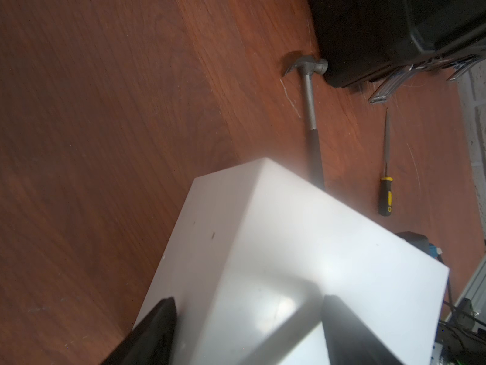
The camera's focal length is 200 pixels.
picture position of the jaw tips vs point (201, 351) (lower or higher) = higher
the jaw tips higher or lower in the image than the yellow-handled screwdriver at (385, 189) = lower
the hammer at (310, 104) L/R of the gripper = right
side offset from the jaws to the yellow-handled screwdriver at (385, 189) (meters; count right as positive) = 0.221
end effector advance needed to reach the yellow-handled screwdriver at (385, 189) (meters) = 0.233
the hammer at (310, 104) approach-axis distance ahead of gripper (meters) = 0.221
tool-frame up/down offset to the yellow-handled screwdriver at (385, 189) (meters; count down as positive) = 0.067
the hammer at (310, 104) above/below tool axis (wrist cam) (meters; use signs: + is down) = -0.056
